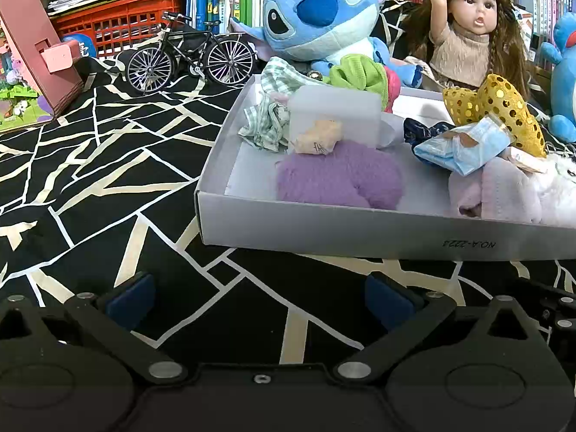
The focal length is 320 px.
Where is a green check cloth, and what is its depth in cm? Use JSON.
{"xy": [264, 130], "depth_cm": 24.7}
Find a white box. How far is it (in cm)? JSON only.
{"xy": [238, 210], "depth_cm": 15.8}
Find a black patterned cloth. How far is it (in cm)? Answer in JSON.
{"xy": [56, 210], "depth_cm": 19.8}
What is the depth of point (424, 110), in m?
0.325
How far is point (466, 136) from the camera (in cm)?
17.7
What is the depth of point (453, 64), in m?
0.360
